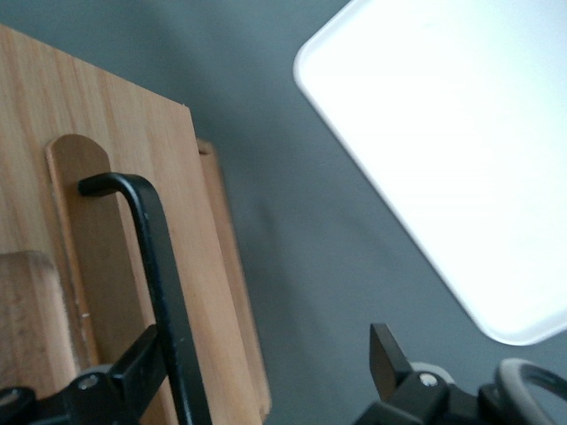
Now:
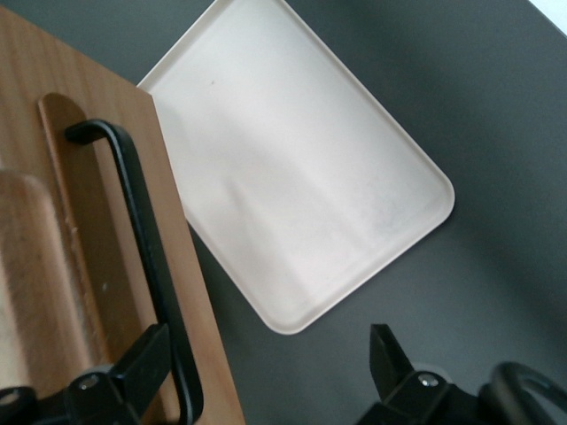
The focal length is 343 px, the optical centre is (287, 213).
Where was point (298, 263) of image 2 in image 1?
[533, 258]
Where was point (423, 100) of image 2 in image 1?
out of view
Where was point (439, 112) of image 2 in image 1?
out of view
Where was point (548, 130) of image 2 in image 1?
out of view
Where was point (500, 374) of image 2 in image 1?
on the gripper
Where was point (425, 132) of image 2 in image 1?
out of view
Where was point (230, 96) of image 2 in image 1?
[455, 42]
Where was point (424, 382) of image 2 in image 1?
on the gripper
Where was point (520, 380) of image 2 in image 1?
on the gripper
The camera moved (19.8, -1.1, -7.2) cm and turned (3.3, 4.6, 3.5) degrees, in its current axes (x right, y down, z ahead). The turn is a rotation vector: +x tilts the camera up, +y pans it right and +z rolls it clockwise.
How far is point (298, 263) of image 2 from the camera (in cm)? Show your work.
Same point in image 1: (533, 258)
Lens distortion: small
Corrected for the turn = (533, 258) rotated by (-3.3, -4.6, -3.5) degrees = (498, 262)
Parallax in x = 498 - 298 = 200 px
Pixels from centre = 498 - 287 = 211 px
Depth = (focal length * move right - pixels from centre * move ahead) / parallax = (343 * 19.8 - 211 * (-7.2)) / 200 = (6791.4 - (-1519.2)) / 200 = 8310.6 / 200 = 41.6 cm
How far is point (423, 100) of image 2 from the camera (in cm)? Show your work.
Same point in image 1: out of view, so can't triangulate
Estimated depth ~ 37.3 cm
